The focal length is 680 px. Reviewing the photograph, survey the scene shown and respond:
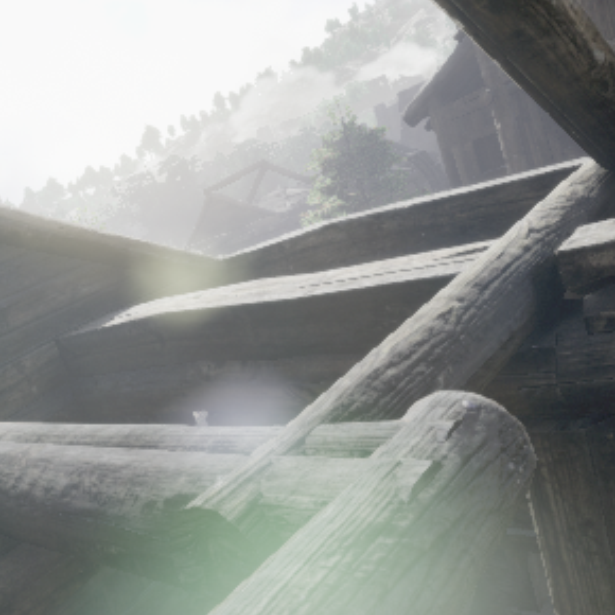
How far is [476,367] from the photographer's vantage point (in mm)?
2770

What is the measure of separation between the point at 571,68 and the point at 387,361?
2.09 meters

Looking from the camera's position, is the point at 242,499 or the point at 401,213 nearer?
the point at 242,499

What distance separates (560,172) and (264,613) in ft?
16.5

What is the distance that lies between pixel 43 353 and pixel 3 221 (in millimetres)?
1247

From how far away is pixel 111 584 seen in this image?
6509mm

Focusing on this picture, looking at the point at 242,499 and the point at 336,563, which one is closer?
the point at 336,563

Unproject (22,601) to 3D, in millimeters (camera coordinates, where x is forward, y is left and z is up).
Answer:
(2937, 1335, -1376)

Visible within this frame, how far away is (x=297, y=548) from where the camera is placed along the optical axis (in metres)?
1.46

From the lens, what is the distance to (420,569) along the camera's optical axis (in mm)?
1488

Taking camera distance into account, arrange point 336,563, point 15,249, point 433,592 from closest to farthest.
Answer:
point 336,563
point 433,592
point 15,249

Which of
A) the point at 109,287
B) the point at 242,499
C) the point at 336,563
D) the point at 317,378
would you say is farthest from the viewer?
the point at 109,287

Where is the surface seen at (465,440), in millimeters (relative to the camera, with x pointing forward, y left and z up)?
(1848, -401, -355)

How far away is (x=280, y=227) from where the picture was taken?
1462 inches

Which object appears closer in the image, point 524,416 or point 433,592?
point 433,592

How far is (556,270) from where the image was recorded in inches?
142

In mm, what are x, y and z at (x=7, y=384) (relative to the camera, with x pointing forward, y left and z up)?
(5601, 2642, -684)

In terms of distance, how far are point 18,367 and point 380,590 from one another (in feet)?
16.7

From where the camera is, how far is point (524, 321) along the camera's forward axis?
3.22 m

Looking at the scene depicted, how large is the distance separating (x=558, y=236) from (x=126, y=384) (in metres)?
3.44

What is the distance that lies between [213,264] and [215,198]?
106 ft

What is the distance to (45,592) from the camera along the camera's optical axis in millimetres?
3048

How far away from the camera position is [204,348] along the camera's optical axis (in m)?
4.85
